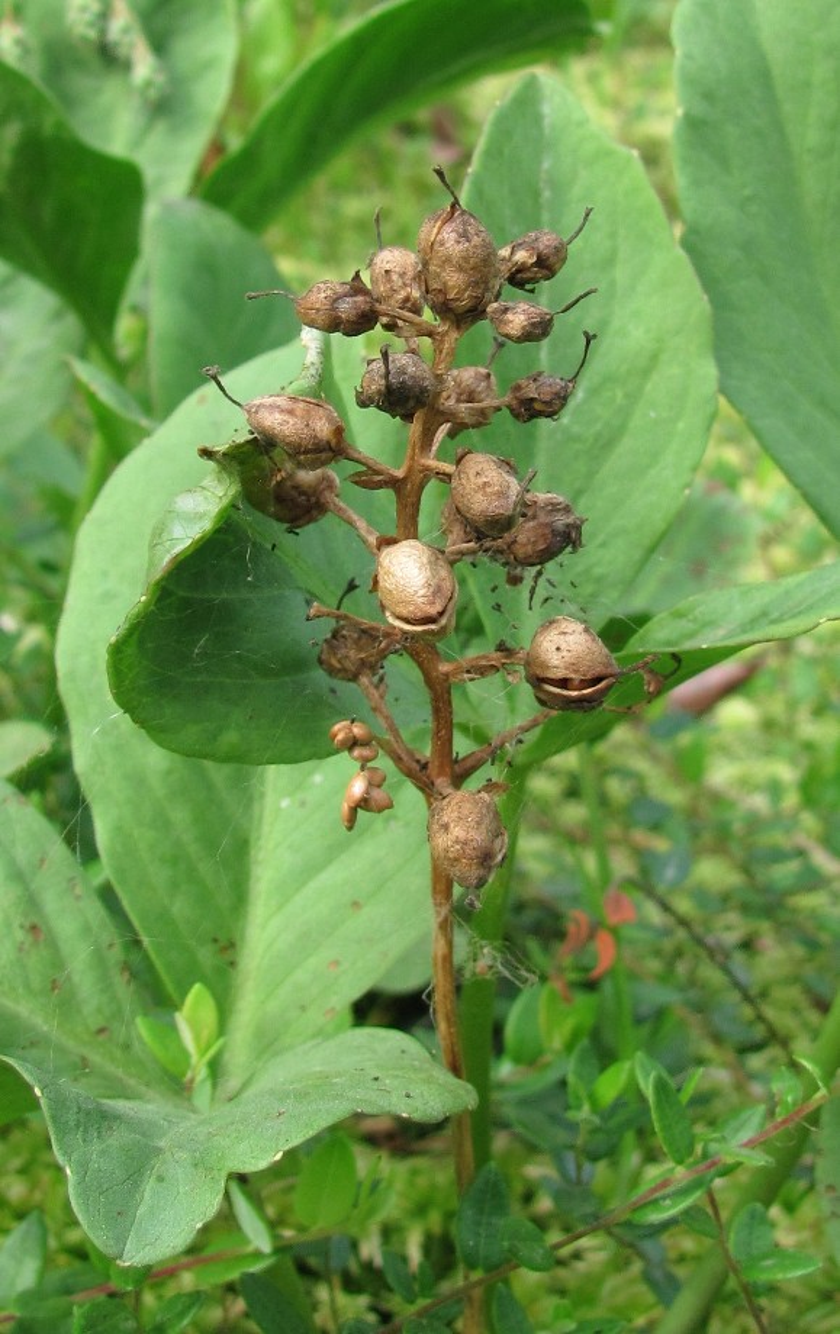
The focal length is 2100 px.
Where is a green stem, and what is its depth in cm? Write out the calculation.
Location: (486, 983)
Edges: (478, 1166), (512, 772)
Size in pixels = sqrt((512 - 478)**2 + (1166 - 772)**2) = 395 px
Physical size ~ 4.2 cm
Distance = focal length * physical size / size in pixels = 2100 * 4.2 / 395 = 22.3 cm
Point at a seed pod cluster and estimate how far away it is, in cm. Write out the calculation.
Location: (466, 522)
Edges: (443, 174), (466, 888)
Size in pixels = sqrt((466 - 443)**2 + (888 - 174)**2) = 714 px
Physical size ~ 6.4 cm
Distance = focal length * physical size / size in pixels = 2100 * 6.4 / 714 = 18.8 cm
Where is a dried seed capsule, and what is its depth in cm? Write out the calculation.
Location: (457, 261)
Edges: (441, 171), (467, 322)
Size in pixels = sqrt((467 - 441)**2 + (322 - 171)**2) = 153 px
Physical size ~ 1.4 cm
Distance = focal length * physical size / size in pixels = 2100 * 1.4 / 153 = 19.2 cm
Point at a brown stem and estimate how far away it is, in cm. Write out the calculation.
Location: (395, 737)
Edges: (360, 674), (430, 793)
Size in pixels = sqrt((430 - 360)**2 + (793 - 674)**2) = 138 px
Physical size ~ 1.3 cm
Distance = focal length * physical size / size in pixels = 2100 * 1.3 / 138 = 19.8 cm
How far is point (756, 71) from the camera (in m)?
0.245
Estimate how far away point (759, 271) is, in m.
0.245
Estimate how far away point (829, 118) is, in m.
0.246
